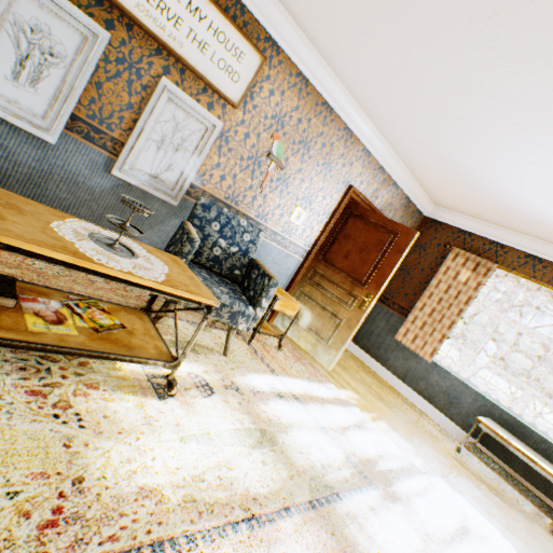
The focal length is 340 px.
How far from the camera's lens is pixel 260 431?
252 centimetres

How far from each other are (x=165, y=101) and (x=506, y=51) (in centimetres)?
272

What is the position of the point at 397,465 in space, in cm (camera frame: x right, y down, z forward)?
(110, 172, 338)

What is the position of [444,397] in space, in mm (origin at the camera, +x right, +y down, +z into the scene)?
(2640, 1885, 5786)

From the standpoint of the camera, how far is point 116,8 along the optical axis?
253 centimetres

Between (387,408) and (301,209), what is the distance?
296 centimetres

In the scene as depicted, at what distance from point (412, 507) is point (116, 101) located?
4.10m

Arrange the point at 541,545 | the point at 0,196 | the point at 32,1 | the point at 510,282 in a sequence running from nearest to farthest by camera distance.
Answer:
the point at 0,196, the point at 32,1, the point at 541,545, the point at 510,282

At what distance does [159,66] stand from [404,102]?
2577 millimetres

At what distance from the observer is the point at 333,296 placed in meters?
5.14

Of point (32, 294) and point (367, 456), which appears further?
point (367, 456)

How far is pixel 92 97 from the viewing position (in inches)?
108

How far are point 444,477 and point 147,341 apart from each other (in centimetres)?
349

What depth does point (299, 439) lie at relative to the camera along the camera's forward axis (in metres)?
2.74

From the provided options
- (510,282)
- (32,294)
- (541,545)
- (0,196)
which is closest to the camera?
(0,196)

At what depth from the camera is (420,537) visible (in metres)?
2.53

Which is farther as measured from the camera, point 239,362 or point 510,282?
point 510,282

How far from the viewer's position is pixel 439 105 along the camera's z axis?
3433mm

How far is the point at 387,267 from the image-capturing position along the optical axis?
4817mm

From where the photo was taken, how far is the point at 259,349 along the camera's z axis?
404 centimetres

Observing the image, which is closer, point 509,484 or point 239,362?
point 239,362

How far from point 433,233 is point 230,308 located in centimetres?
499

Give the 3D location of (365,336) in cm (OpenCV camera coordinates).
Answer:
(170, 114, 687)
